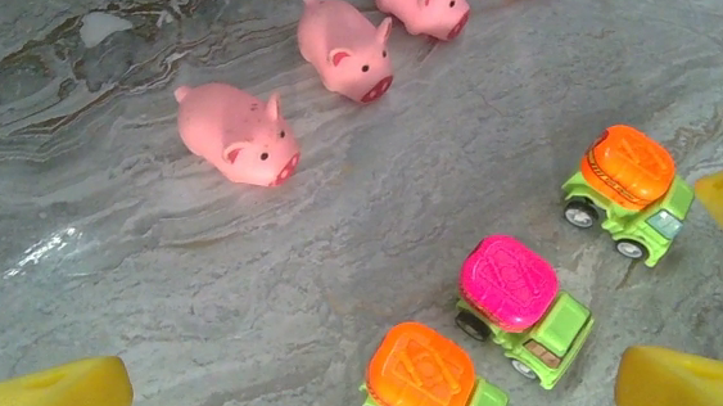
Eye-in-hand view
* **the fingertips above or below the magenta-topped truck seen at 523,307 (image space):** below
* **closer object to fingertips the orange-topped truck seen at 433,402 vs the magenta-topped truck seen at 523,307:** the orange-topped truck
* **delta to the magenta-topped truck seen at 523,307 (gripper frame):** right 48 mm, down 29 mm, forward 57 mm
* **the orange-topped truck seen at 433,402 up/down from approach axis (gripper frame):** down 42 mm
